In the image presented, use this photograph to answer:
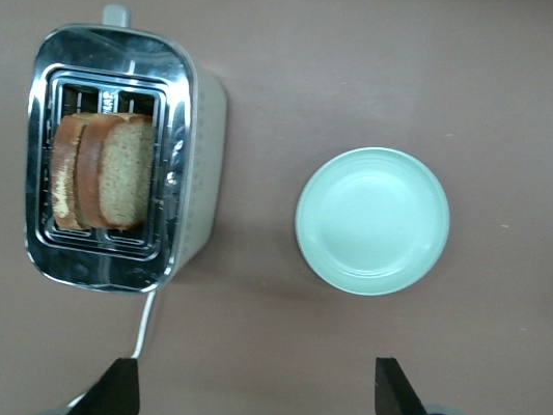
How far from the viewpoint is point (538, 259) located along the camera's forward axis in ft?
1.80

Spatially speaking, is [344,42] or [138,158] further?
[344,42]

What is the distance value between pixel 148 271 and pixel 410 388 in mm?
315

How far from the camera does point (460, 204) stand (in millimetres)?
545

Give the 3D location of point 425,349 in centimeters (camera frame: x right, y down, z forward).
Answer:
(21.7, 20.6, 57.5)

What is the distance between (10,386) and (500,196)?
30.46 inches

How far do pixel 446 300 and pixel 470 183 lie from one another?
16.8 centimetres

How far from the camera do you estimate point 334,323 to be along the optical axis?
0.58m

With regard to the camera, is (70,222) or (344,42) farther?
(344,42)

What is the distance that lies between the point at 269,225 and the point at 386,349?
0.25 metres

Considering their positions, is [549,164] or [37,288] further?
[37,288]

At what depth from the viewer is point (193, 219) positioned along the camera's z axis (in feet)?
1.42

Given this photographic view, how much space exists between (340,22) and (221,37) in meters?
0.16

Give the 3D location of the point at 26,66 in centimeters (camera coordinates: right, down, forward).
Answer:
(-33.7, -19.0, 54.6)

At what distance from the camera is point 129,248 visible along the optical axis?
1.280ft

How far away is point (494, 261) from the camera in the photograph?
1.816ft

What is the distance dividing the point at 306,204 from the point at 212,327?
22.8cm

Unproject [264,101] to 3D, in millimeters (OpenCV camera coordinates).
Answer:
(-16, -142, 539)

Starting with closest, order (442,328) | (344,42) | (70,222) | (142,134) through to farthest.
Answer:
(70,222)
(142,134)
(344,42)
(442,328)

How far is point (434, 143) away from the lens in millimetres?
536

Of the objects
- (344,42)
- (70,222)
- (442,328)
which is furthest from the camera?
(442,328)

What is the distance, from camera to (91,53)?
35.8 cm

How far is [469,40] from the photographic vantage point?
0.52 m
